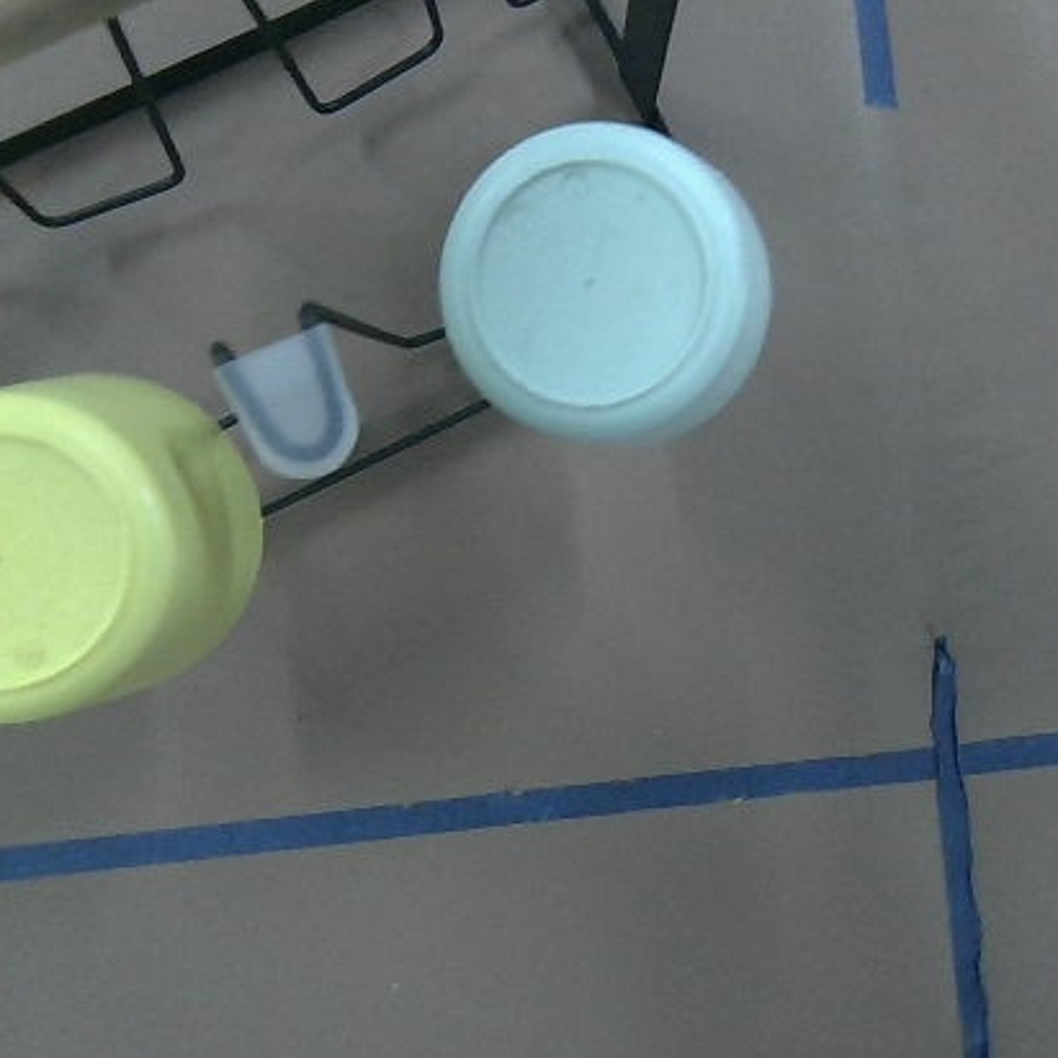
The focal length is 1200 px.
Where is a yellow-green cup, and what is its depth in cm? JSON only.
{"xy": [42, 547], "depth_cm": 20.6}
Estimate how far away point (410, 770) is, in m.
0.362
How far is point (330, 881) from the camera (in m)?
0.359
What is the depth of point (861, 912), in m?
0.367
